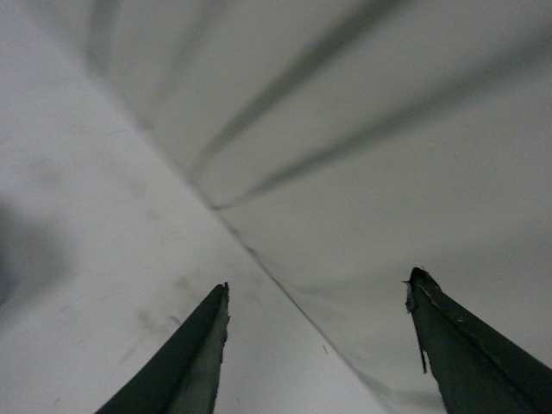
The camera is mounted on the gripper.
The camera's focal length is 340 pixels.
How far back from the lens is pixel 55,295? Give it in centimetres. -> 29cm.
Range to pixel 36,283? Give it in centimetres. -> 29cm.
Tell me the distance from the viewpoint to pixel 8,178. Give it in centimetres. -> 29cm.
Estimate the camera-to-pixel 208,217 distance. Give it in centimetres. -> 41cm.
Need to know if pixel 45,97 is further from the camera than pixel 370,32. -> Yes.
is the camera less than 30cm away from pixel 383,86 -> Yes.
